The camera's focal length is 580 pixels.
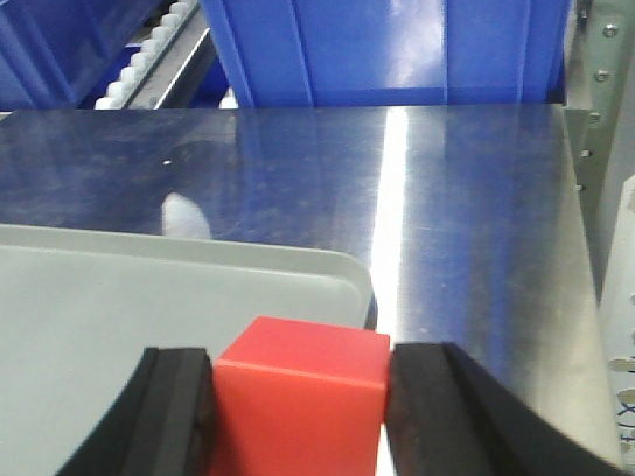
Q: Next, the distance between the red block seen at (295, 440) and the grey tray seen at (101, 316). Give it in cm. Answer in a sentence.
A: It's about 32.0 cm.
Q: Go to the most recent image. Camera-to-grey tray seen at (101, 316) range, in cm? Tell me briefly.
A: Depth: 39.2 cm.
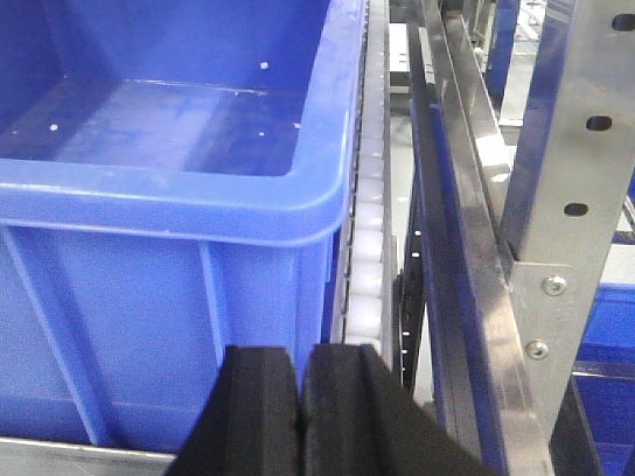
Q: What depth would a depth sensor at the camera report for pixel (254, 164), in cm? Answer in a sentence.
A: The depth is 51.3 cm.
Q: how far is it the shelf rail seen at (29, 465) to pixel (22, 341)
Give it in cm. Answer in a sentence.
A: I'd say 7.6 cm.
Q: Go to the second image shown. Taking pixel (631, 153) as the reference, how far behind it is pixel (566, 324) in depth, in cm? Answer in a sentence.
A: My estimate is 5.9 cm.
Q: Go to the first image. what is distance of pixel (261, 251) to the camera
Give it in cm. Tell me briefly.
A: 41.5 cm, roughly.
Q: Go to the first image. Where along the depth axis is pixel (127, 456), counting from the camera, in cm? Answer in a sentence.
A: That's 8.2 cm.
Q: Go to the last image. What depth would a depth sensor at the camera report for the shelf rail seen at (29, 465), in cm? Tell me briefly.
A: 27.5 cm.
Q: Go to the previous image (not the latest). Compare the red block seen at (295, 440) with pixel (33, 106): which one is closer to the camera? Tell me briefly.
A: the red block seen at (295, 440)
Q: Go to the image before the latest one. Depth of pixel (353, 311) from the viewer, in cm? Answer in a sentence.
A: I'd estimate 37.5 cm.
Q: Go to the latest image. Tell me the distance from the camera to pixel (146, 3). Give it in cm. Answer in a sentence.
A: Its depth is about 59.2 cm.
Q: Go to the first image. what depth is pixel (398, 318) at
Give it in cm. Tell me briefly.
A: Roughly 36.9 cm.
